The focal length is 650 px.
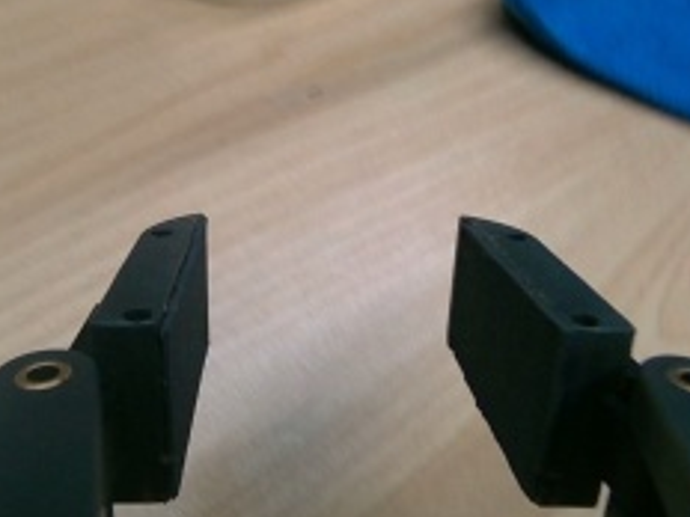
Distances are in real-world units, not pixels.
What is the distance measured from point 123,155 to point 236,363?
6.9 centimetres

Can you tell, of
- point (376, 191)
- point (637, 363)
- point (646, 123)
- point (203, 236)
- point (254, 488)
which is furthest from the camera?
point (646, 123)

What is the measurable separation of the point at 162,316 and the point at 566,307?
47mm

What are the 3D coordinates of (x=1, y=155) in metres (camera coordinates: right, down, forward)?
(-0.093, -0.028, 0.164)

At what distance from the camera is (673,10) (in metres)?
0.233

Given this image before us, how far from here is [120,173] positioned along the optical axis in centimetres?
16.6

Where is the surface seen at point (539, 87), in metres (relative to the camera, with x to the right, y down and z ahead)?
(0.059, -0.053, 0.204)

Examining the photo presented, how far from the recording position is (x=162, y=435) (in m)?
0.074

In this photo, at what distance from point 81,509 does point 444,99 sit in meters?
0.169

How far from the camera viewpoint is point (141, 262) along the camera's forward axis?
8.4 centimetres

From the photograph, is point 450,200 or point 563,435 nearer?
point 563,435

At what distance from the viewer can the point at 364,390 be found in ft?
0.460

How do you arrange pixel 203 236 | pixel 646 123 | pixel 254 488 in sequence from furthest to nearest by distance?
pixel 646 123, pixel 254 488, pixel 203 236

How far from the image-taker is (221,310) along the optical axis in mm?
147

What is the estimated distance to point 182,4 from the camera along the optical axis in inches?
8.36

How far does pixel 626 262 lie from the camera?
6.61 inches

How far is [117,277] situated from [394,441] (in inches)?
2.98

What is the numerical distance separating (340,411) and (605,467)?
66mm

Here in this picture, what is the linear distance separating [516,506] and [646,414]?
70 mm

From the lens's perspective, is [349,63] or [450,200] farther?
[349,63]

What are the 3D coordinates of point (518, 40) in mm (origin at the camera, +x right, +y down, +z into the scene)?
(57, -72, 218)

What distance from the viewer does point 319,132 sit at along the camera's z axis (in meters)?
0.183

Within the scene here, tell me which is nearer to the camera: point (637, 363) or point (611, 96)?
point (637, 363)
